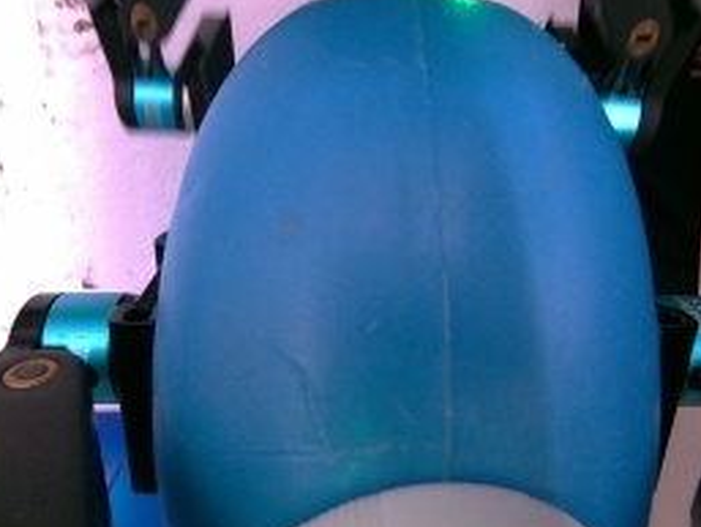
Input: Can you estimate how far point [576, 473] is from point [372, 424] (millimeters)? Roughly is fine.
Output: around 22 mm
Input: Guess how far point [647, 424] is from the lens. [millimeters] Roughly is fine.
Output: around 69 mm
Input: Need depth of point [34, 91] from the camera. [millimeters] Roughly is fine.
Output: around 284 mm
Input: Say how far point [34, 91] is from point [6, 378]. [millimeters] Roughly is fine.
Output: around 262 mm
